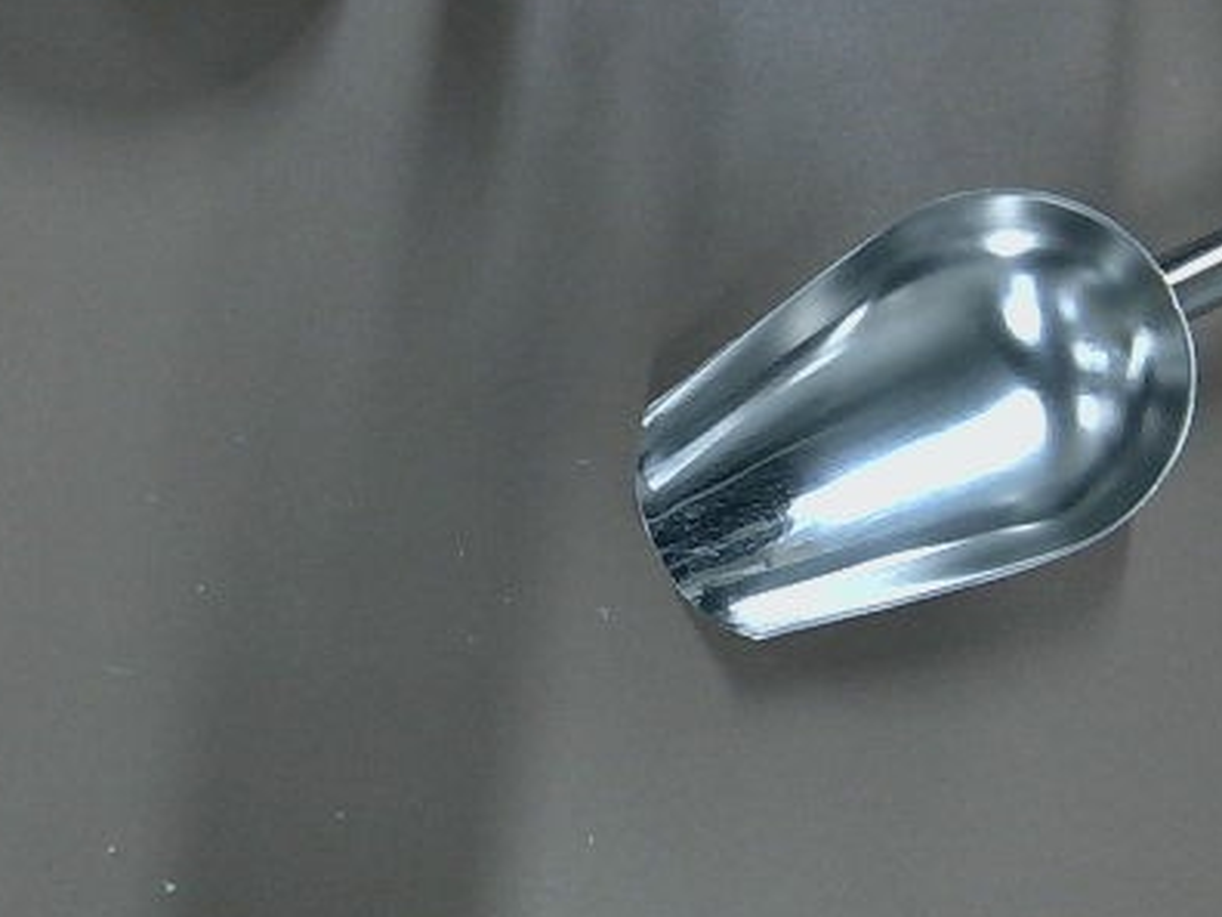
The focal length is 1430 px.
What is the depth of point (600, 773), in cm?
39.6
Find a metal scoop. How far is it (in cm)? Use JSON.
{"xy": [961, 406], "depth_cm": 37.9}
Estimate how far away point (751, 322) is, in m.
0.410
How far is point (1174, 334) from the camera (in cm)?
35.7
